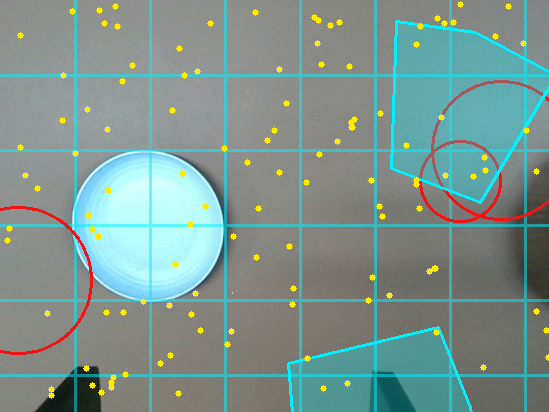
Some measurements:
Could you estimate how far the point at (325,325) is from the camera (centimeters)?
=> 63.0 cm
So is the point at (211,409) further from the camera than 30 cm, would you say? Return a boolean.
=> true
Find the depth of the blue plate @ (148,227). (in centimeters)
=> 61.1 cm
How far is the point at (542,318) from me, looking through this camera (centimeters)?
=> 62.7 cm
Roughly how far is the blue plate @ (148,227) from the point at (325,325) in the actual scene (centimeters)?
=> 27.5 cm
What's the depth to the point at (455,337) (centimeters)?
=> 63.0 cm
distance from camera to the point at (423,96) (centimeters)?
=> 59.5 cm
